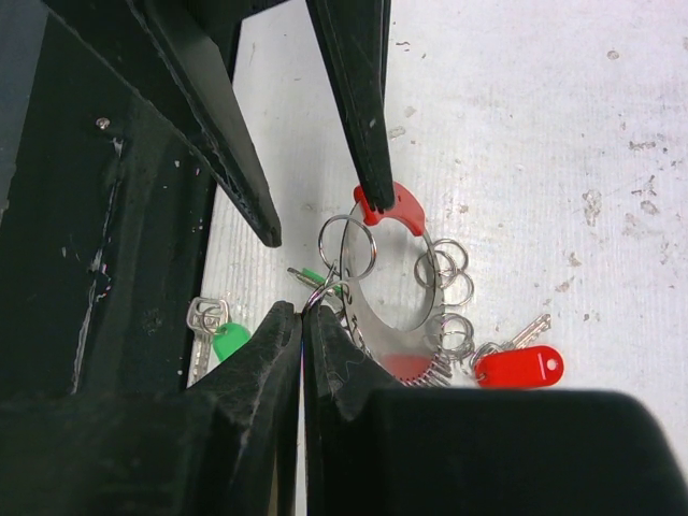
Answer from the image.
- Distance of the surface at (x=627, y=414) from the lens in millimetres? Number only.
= 35
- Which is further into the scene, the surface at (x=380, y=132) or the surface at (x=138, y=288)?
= surface at (x=138, y=288)
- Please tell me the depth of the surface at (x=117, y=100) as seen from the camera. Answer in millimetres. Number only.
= 297
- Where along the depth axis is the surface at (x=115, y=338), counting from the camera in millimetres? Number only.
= 270
